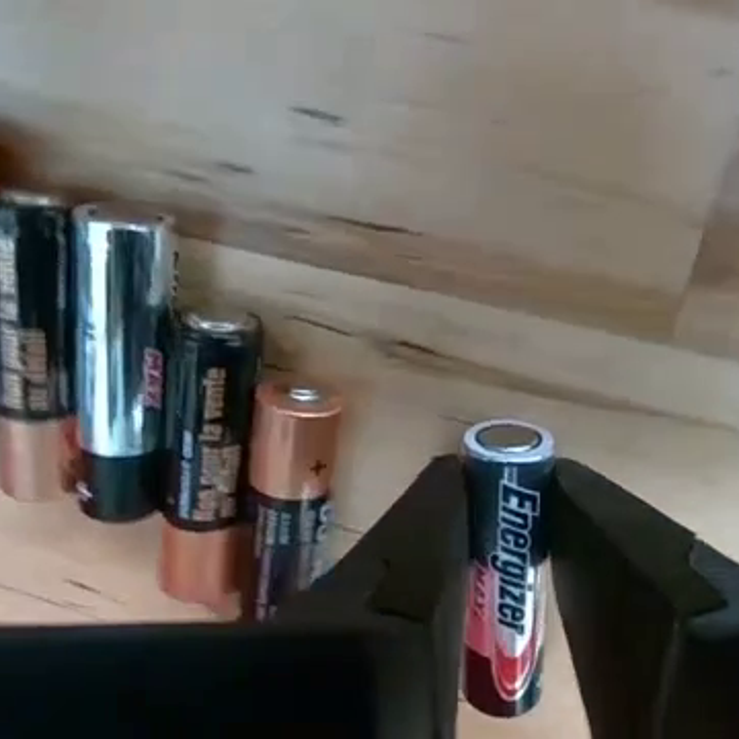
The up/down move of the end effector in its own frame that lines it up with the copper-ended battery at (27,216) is 4.3cm up.
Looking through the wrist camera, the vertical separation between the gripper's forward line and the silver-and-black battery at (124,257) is 3.8cm up.
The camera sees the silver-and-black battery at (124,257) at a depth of 9.3cm.
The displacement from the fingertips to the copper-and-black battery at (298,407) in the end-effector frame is 3.4cm to the left, 1.5cm up and 0.4cm back.
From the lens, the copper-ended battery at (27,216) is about 9.4cm away.
